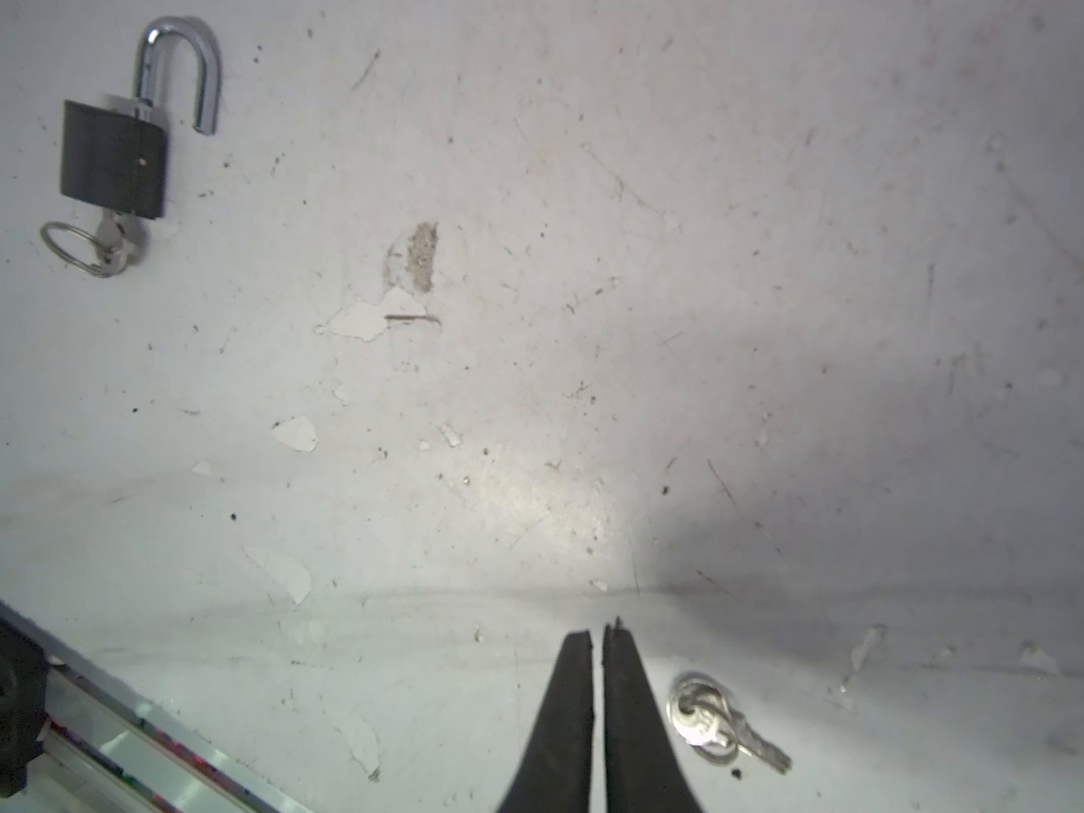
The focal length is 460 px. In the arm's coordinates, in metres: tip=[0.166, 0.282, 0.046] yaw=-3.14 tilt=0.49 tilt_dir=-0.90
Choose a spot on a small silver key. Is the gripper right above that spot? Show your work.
Small silver key: pixel (718, 725)
Where the gripper would land: (622, 586)
Gap right in the picture ≈ 0.025 m
Gap up in the picture ≈ -0.032 m
Picture right, in the arm's axes = (cos(yaw), sin(yaw)) = (cos(-3.14), sin(-3.14)) = (-1.000, -0.002)
Picture up, in the arm's axes = (-sin(yaw), cos(yaw)) = (0.002, -1.000)
Move = gap right * picture right + gap up * picture up = 0.025 * (-1.000, -0.002) + (-0.032) * (0.002, -1.000) = (-0.025, 0.032) m
New position = tip + move = (0.166, 0.282) + (-0.025, 0.032) = (0.141, 0.314) m
Distance to move = sqrt((-0.025)^2 + 0.032^2) = 0.041 m
Lined up (within 0.02 m)? 0.041 >= 0.02, so no
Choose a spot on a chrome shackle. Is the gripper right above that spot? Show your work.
Chrome shackle: pixel (207, 95)
Where the gripper would land: (622, 586)
Gap right in the picture ≈ -0.131 m
Gap up in the picture ≈ 0.133 m
Picture right, in the arm's axes = (cos(yaw), sin(yaw)) = (cos(-3.14), sin(-3.14)) = (-1.000, -0.002)
Picture up, in the arm's axes = (-sin(yaw), cos(yaw)) = (0.002, -1.000)
Move = gap right * picture right + gap up * picture up = -0.131 * (-1.000, -0.002) + 0.133 * (0.002, -1.000) = (0.131, -0.133) m
New position = tip + move = (0.166, 0.282) + (0.131, -0.133) = (0.297, 0.149) m
Distance to move = sqrt(0.131^2 + (-0.133)^2) = 0.187 m
Lined up (within 0.02 m)? 0.187 >= 0.02, so no
